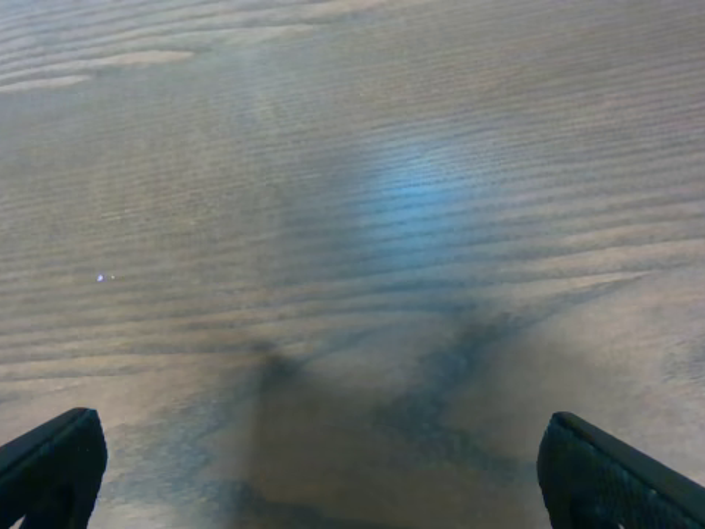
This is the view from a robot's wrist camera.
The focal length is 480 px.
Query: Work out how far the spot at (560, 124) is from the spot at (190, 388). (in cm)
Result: 19.6
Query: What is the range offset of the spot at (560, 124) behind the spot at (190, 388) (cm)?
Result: 4.3
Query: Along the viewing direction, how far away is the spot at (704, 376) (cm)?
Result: 16.9
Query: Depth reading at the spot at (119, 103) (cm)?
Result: 25.1
